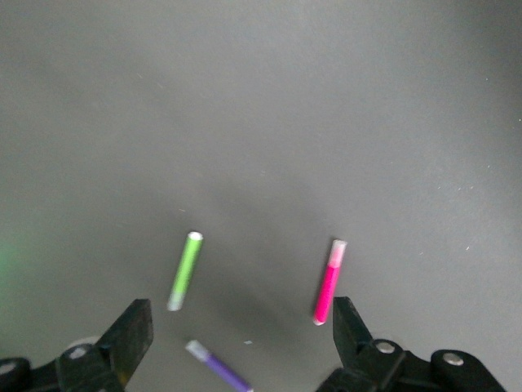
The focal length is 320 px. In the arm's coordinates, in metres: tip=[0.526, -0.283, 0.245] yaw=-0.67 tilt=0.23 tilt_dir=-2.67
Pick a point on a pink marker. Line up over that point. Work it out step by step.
Pink marker: at (325, 298)
Spot straight below the gripper: (273, 190)
Error right in the picture ~ 0.070 m
Error up in the picture ~ -0.155 m
Picture right, in the arm's axes = (cos(yaw), sin(yaw)) = (cos(-0.67), sin(-0.67)) = (0.784, -0.621)
Picture up, in the arm's axes = (-sin(yaw), cos(yaw)) = (0.621, 0.784)
Move = error right * picture right + error up * picture up = 0.070 * (0.784, -0.621) + (-0.155) * (0.621, 0.784) = (-0.041, -0.165) m
New position = tip + move = (0.526, -0.283) + (-0.041, -0.165) = (0.485, -0.448) m
Distance to move = sqrt((-0.041)**2 + (-0.165)**2) = 0.170 m
Lined up before moving (within 0.02 m)? 0.170 >= 0.02, so no
